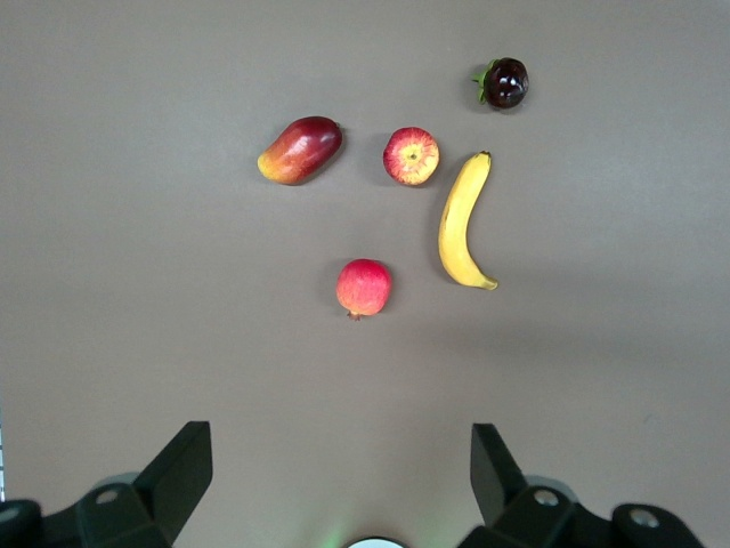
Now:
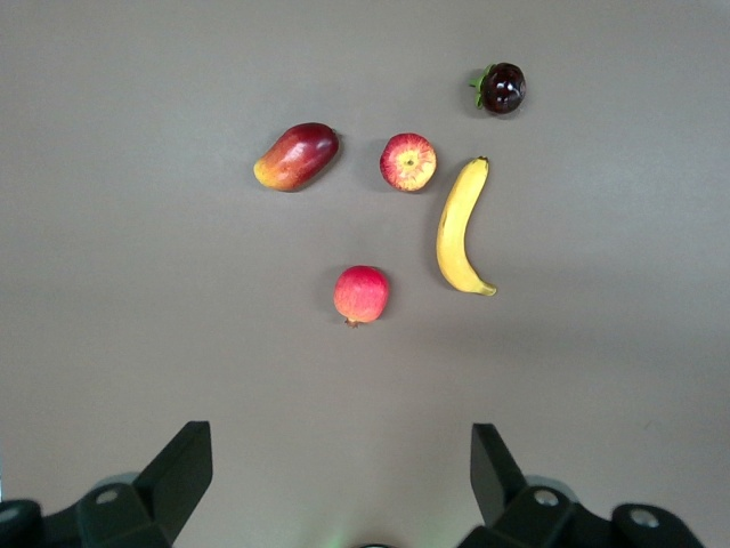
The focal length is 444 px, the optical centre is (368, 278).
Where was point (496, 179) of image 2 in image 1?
[498, 174]
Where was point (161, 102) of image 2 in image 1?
[165, 95]
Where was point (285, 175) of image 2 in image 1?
[289, 168]
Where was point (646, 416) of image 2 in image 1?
[645, 410]
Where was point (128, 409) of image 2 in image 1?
[130, 401]
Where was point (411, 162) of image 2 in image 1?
[414, 156]
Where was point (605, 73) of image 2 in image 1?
[607, 69]
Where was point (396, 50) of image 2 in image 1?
[400, 45]
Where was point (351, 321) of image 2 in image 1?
[354, 314]
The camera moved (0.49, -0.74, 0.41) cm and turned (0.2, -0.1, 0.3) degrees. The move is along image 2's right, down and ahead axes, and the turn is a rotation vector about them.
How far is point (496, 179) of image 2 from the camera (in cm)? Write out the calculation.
In image 1: (498, 174)
Lens distortion: small
Without the rotation = (498, 174) rotated by (-0.2, 0.1, -0.3) degrees = (498, 175)
Parallax in y = 175 - 179 = -4 px, too small to triangulate
Estimated depth ≈ 61.9 cm
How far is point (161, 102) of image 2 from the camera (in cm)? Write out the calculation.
In image 1: (165, 95)
Lens distortion: small
Without the rotation = (165, 95) rotated by (-0.2, 0.1, -0.3) degrees = (165, 98)
Parallax in x = 165 - 161 = 4 px, too small to triangulate
Estimated depth ≈ 62.7 cm
